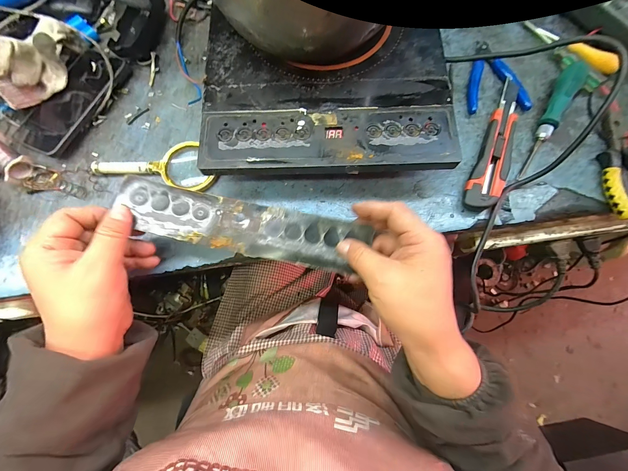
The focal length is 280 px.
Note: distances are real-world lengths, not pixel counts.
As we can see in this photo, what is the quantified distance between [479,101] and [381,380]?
38.6 centimetres

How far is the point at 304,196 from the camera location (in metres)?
0.348

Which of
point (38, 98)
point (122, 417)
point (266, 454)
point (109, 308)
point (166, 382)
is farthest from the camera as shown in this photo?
point (166, 382)

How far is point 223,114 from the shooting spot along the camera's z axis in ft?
1.027

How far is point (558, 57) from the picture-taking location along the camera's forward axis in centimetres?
39.3

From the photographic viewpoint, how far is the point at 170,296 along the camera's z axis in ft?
3.403

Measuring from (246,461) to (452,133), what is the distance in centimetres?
35.6

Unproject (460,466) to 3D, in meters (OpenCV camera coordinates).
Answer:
(0.132, 0.209, 0.253)

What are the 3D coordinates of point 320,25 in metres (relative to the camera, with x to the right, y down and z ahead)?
(0.006, -0.222, 0.296)

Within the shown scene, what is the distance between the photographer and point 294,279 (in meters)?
0.593

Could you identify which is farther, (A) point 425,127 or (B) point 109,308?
(A) point 425,127

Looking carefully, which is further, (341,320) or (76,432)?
(341,320)

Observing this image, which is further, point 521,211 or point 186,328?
point 186,328

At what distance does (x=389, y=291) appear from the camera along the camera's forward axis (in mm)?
234

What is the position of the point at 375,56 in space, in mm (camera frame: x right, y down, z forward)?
(72, -210, 328)

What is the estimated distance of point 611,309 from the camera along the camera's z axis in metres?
1.139

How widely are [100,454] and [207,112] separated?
13.97 inches

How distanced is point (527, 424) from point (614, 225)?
11.35 inches

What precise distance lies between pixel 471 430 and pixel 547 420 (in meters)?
1.098

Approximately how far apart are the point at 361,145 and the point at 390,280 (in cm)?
15.0

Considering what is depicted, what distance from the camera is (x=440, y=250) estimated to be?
23.4cm

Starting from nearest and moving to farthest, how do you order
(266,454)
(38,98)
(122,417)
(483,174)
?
(266,454)
(122,417)
(483,174)
(38,98)

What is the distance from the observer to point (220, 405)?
30.4 cm
